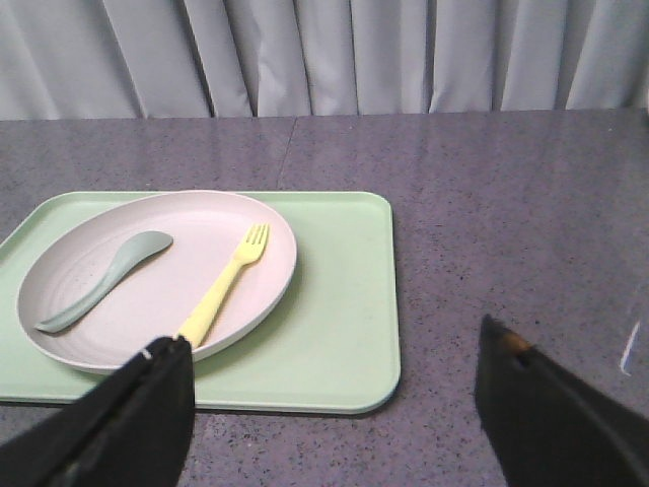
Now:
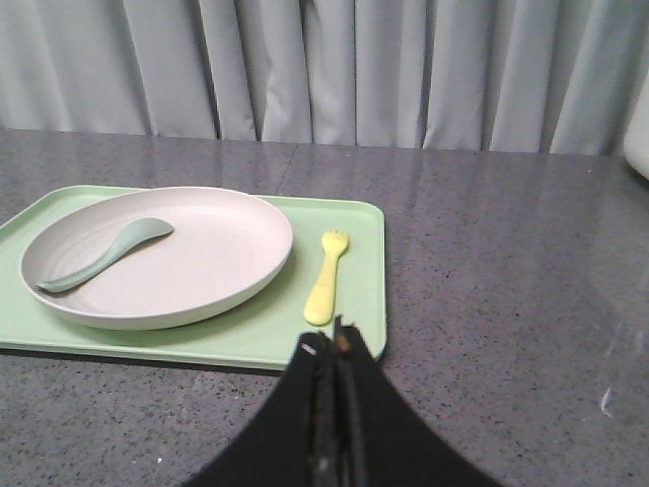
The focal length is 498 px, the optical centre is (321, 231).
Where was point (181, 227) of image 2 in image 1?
[180, 237]
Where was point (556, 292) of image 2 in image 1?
[577, 291]
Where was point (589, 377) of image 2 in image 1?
[614, 397]
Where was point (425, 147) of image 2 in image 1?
[432, 111]
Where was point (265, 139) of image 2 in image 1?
[261, 114]
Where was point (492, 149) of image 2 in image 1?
[504, 109]
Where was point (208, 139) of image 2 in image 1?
[202, 118]
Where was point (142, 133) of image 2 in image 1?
[132, 116]
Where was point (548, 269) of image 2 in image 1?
[568, 261]
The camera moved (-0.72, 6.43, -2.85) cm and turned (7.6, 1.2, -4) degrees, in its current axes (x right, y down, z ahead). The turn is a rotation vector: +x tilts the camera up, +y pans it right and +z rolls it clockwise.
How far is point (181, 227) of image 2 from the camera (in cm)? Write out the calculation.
In image 1: (180, 237)
Lens distortion: small
With the camera's turn undone = (180, 237) rotated by (-7.6, -1.2, 4) degrees = (165, 293)
Shift in y = 293 − 227 = 66 px
Pixels from centre = 293 − 231 = 62 px
Depth = (focal length × move down − pixels from centre × move ahead) / shift = (498 × 6.43 − 62 × (-2.85)) / 66 = (3202.14 − (-176.7)) / 66 = 3378.84 / 66 = 51.2 cm
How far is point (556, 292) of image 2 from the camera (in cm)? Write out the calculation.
In image 1: (577, 291)
Lens distortion: small
With the camera's turn undone = (577, 291) rotated by (-7.6, -1.2, 4) degrees = (564, 376)
Shift in y = 376 − 292 = 84 px
Pixels from centre = 376 − 231 = 145 px
Depth = (focal length × move down − pixels from centre × move ahead) / shift = (498 × 6.43 − 145 × (-2.85)) / 84 = (3202.14 − (-413.25)) / 84 = 3615.39 / 84 = 43.0 cm
